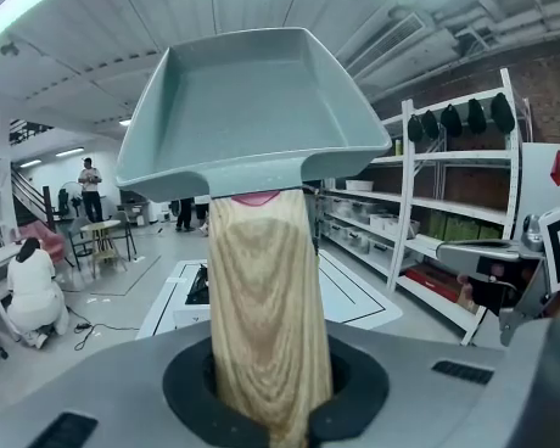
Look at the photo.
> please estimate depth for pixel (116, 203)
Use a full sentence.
The range from the camera to pixel (116, 203) is 435.4 cm.
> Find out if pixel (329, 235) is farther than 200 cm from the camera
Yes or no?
Yes.
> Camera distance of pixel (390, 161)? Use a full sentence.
The z-distance from the camera to pixel (390, 161) is 185.0 cm.
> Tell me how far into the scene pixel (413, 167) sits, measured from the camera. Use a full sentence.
Looking through the camera, pixel (413, 167) is about 157.0 cm away.
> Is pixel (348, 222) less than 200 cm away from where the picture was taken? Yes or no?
No.
